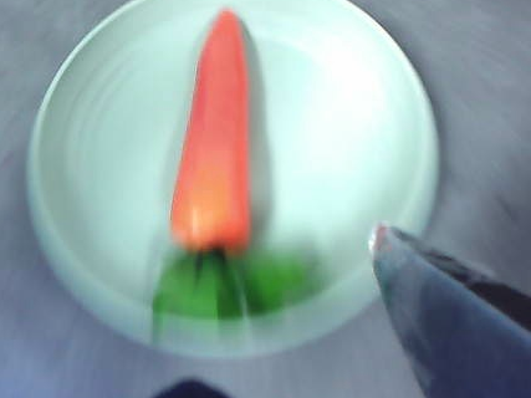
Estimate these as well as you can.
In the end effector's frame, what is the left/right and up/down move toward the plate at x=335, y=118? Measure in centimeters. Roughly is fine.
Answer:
Right by 8 centimeters, down by 3 centimeters
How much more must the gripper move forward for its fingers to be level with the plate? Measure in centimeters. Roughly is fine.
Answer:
16 centimeters
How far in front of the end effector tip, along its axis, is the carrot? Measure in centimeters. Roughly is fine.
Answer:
13 centimeters
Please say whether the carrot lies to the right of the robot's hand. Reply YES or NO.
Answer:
YES
